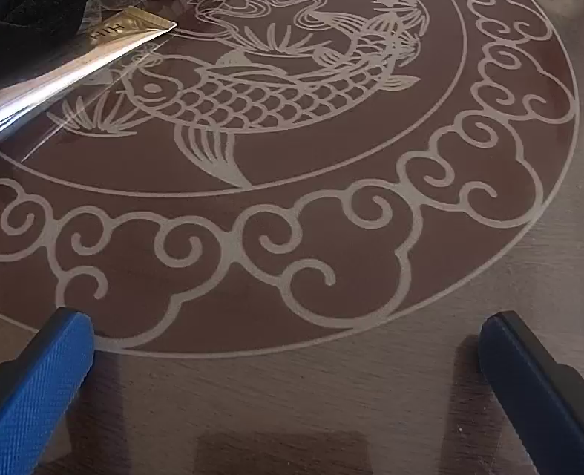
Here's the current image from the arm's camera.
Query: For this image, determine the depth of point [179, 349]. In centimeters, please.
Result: 11.5 cm
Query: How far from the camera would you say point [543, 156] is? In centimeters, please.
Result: 14.9 cm
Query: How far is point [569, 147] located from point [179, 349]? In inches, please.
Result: 6.1 in
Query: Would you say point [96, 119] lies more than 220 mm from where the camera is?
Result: no
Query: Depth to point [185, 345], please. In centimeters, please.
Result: 11.5 cm
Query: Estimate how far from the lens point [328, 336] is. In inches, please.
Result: 4.6 in
